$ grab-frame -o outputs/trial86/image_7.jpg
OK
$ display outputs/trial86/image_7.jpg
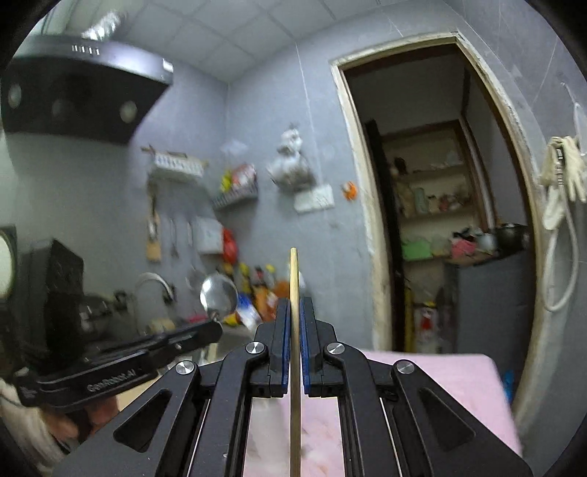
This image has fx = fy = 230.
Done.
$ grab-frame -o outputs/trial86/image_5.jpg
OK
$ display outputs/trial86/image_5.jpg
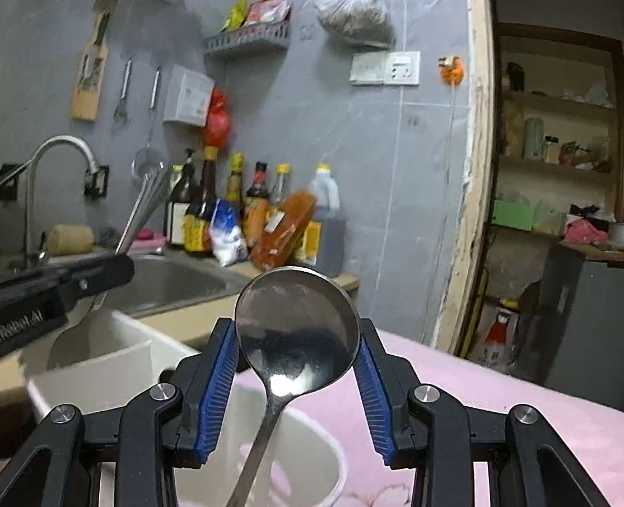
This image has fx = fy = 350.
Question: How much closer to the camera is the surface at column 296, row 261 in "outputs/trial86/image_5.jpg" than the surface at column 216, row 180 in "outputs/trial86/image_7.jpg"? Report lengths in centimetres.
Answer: 40.4

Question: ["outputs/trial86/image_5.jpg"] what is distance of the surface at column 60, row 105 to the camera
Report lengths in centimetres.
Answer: 58.4

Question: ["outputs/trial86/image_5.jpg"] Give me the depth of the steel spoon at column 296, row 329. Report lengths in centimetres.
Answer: 11.1

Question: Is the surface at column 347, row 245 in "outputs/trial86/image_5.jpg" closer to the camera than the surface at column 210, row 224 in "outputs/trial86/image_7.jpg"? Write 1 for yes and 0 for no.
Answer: 1

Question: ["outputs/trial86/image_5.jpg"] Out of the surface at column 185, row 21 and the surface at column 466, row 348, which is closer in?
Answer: surface at column 185, row 21

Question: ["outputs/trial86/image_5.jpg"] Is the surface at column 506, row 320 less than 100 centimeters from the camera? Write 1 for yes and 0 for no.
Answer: 0

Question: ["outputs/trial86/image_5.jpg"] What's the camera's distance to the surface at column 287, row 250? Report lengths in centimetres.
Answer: 75.5

